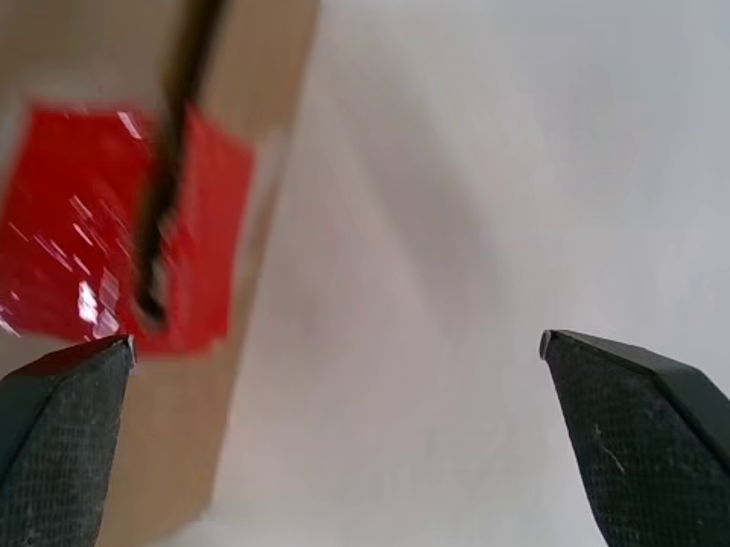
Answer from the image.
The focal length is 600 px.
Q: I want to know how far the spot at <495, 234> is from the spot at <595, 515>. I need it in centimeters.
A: 7.7 cm
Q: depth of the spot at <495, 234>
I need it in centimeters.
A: 15.0 cm
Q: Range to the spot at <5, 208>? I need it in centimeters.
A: 10.8 cm
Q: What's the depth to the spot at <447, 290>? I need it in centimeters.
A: 15.2 cm
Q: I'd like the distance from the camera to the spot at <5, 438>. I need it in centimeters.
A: 6.1 cm
